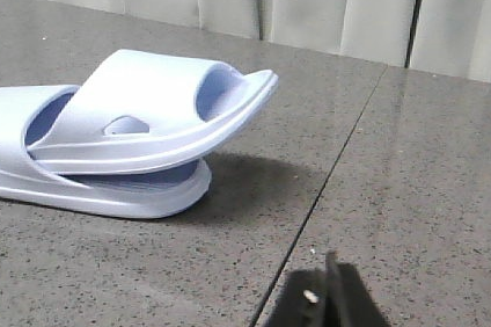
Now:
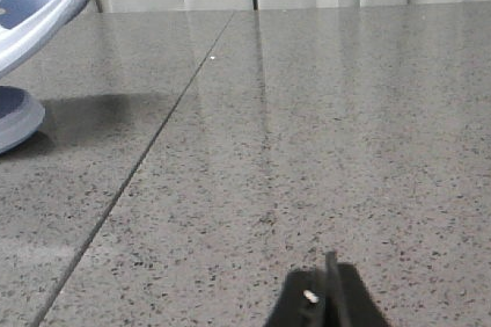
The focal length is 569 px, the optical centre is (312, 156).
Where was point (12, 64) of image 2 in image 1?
[201, 154]
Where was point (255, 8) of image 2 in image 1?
[406, 66]
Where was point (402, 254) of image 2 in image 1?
out of view
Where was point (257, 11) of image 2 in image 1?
[408, 70]
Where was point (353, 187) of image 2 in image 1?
out of view
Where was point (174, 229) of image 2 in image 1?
out of view
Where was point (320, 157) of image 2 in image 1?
[454, 300]
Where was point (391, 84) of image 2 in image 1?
out of view
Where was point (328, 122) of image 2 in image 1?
[466, 252]
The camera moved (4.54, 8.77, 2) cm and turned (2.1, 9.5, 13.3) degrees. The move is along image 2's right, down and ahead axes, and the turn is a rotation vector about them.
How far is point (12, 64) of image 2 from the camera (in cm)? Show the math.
In image 1: (201, 154)
Lens distortion: small
Corrected for the turn = (201, 154) rotated by (-2.1, -9.5, -13.3) degrees = (105, 213)
Shift in y = 213 - 64 = 149 px
Pixels from centre = 213 - 156 = 57 px
Depth = (focal length × move down - pixels from centre × move ahead) / shift = (569 × 8.77 - 57 × 2) / 149 = (4990.13 - 114) / 149 = 4876.13 / 149 = 32.7 cm
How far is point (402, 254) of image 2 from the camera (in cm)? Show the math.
In image 1: out of view, so can't triangulate
Depth by eye ≈ 26.1 cm
